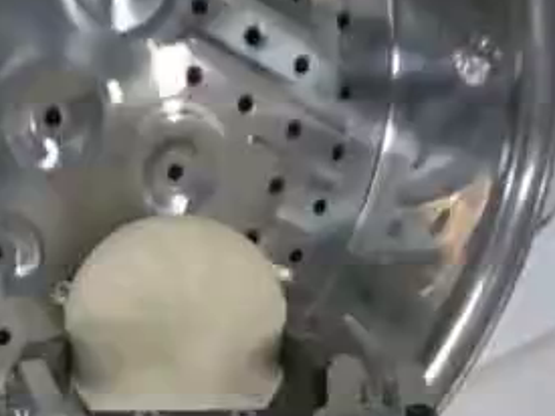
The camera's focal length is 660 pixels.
Straight-line distance, the shiny steamer at (485, 174) to the spot at pixel (400, 293), in cm? Return JSON.

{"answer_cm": 5.2}

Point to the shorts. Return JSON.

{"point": null}

